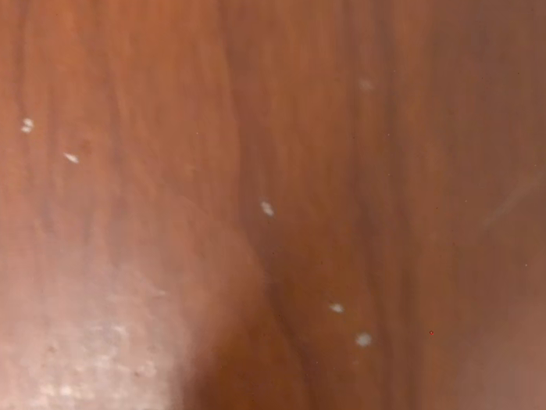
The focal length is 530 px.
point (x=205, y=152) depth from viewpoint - 9.4 cm
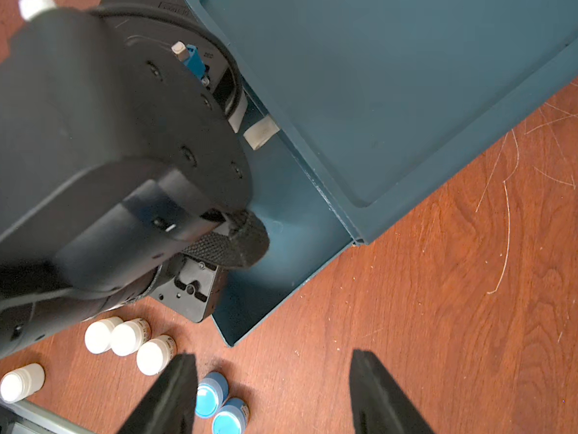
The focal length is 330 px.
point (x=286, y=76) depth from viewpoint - 18.4 cm
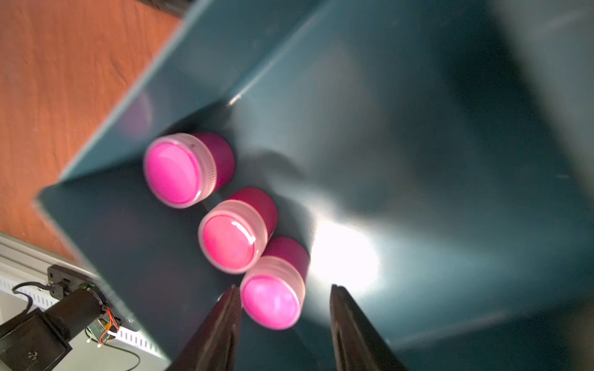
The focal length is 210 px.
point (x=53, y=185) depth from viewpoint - 8.9 cm
